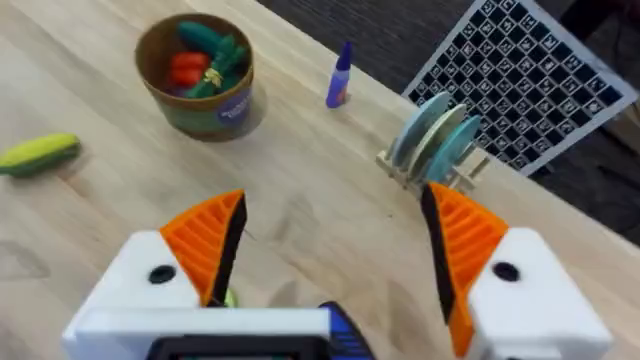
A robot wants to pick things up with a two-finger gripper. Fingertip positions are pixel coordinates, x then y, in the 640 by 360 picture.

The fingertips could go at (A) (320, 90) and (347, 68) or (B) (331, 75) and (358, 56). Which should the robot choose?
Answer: B

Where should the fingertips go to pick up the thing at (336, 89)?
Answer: [[333, 58], [351, 73]]

